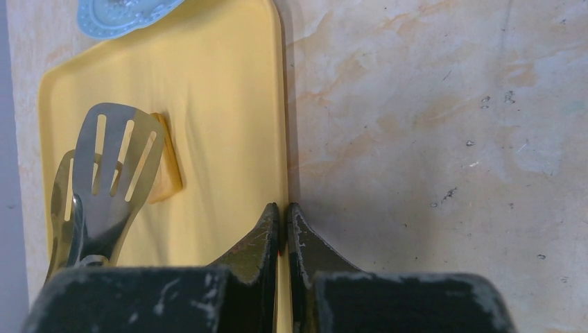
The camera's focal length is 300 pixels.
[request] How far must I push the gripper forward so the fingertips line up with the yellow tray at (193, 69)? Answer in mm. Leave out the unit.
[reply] 86
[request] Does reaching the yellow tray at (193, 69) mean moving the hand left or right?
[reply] left
